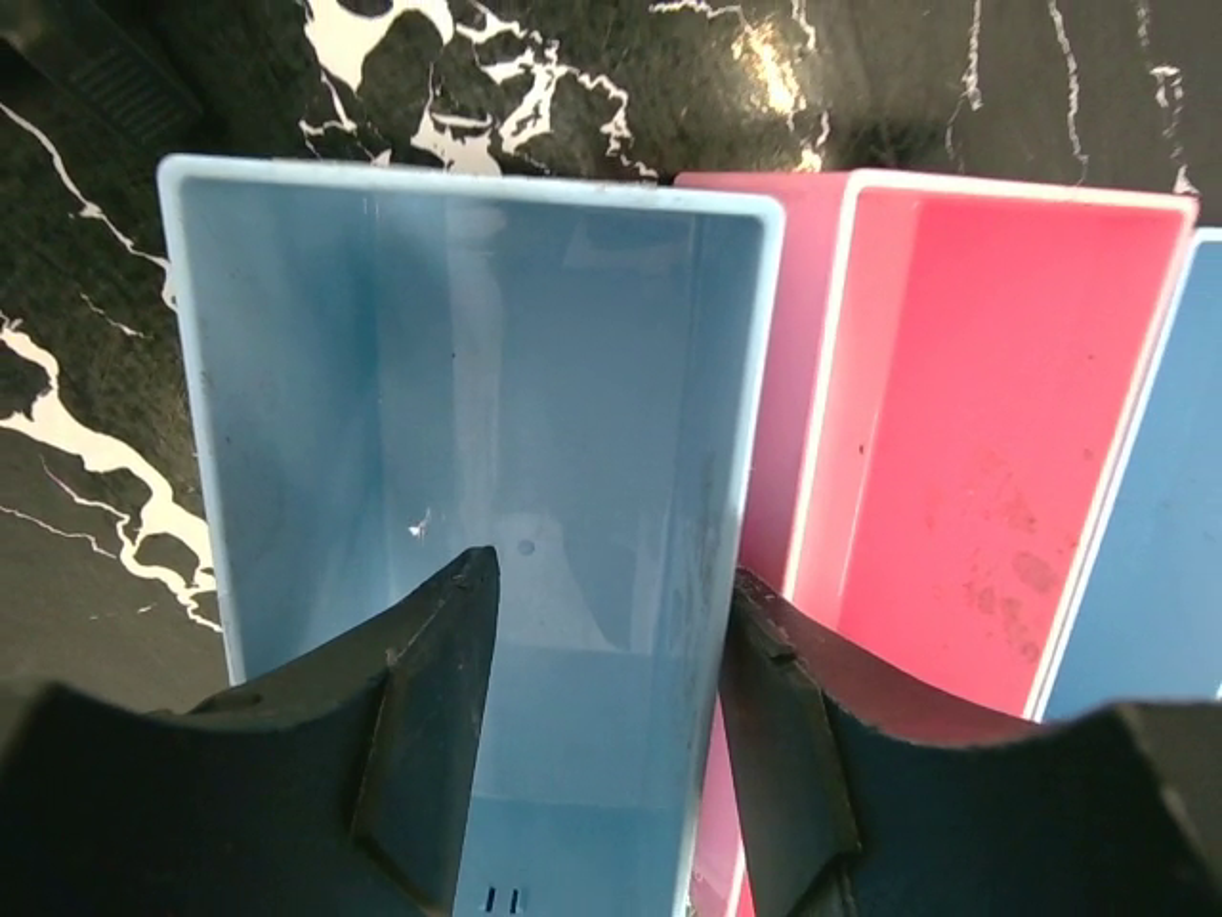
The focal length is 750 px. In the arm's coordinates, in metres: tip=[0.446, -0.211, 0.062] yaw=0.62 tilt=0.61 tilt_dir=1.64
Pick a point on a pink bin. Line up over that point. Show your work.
Pink bin: pixel (969, 325)
Where the gripper would land: (557, 497)
Offset right in the picture ≈ 0.099 m
Offset up in the picture ≈ 0.040 m
Picture right, in the arm's axes = (cos(yaw), sin(yaw)) = (cos(0.62), sin(0.62)) = (0.814, 0.581)
Picture up, in the arm's axes = (-sin(yaw), cos(yaw)) = (-0.581, 0.814)
Move = offset right × picture right + offset up × picture up = 0.099 × (0.814, 0.581) + 0.040 × (-0.581, 0.814) = (0.057, 0.090) m
Goal = tip + move = (0.446, -0.211) + (0.057, 0.090) = (0.503, -0.121) m
Distance to move = √(0.057² + 0.090²) = 0.107 m
Already lined up (within 0.02 m)? 0.107 ≥ 0.02, so no
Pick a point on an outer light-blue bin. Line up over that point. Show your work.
Outer light-blue bin: pixel (440, 363)
Where the gripper would land: (557, 497)
Offset right in the picture ≈ -0.025 m
Offset up in the picture ≈ 0.032 m
Picture right, in the arm's axes = (cos(yaw), sin(yaw)) = (cos(0.62), sin(0.62)) = (0.814, 0.581)
Picture up, in the arm's axes = (-sin(yaw), cos(yaw)) = (-0.581, 0.814)
Move = offset right × picture right + offset up × picture up = -0.025 × (0.814, 0.581) + 0.032 × (-0.581, 0.814) = (-0.039, 0.012) m
Goal = tip + move = (0.446, -0.211) + (-0.039, 0.012) = (0.407, -0.199) m
Distance to move = √((-0.039)² + 0.012²) = 0.041 m
Already lined up (within 0.02 m)? 0.041 ≥ 0.02, so no
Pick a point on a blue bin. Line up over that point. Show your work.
Blue bin: pixel (1148, 625)
Where the gripper would land: (557, 497)
Offset right in the picture ≈ 0.168 m
Offset up in the picture ≈ -0.047 m
Picture right, in the arm's axes = (cos(yaw), sin(yaw)) = (cos(0.62), sin(0.62)) = (0.814, 0.581)
Picture up, in the arm's axes = (-sin(yaw), cos(yaw)) = (-0.581, 0.814)
Move = offset right × picture right + offset up × picture up = 0.168 × (0.814, 0.581) + (-0.047) × (-0.581, 0.814) = (0.164, 0.059) m
Goal = tip + move = (0.446, -0.211) + (0.164, 0.059) = (0.610, -0.152) m
Distance to move = √(0.164² + 0.059²) = 0.174 m
Already lined up (within 0.02 m)? 0.174 ≥ 0.02, so no
